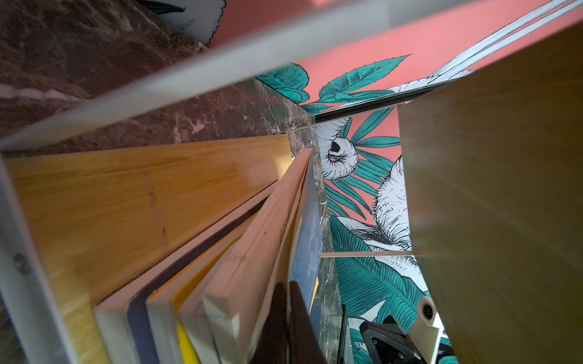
For this image, determine the depth of the spot at (179, 255).
1) 344 mm
2) 114 mm
3) 198 mm
2
Tell me the distance from the viewpoint to the spot at (505, 18).
1) 102 mm
2) 190 mm
3) 354 mm
3
What is the range offset of the spot at (448, 50) behind the spot at (106, 11)?
1) 87 mm
2) 163 mm
3) 303 mm
4) 565 mm
3
What distance separates the spot at (177, 22) from the camera?
1) 205 mm
2) 133 mm
3) 315 mm
1
Tell me which of the spot at (171, 251) and the spot at (107, 303) is more distant from the lens.
1) the spot at (107, 303)
2) the spot at (171, 251)
2
Tell me the distance between the spot at (106, 11) and the spot at (448, 50).
1) 1165 mm
2) 580 mm
2
